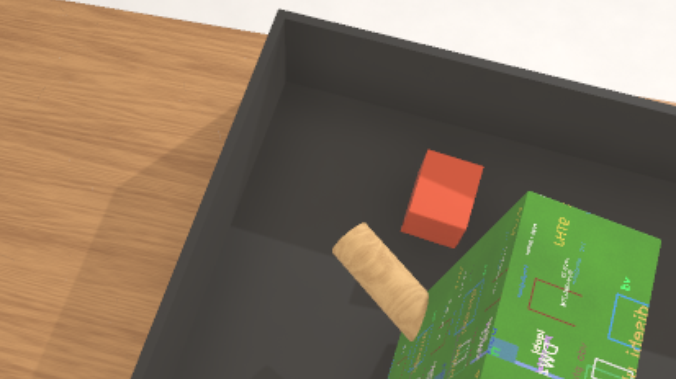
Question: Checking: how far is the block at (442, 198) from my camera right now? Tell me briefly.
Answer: 0.641 meters from the camera.

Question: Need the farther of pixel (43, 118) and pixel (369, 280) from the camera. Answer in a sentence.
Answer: Pixel (43, 118) lies farther out.

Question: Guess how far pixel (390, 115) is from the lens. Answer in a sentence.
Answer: I'd say 0.703 meters.

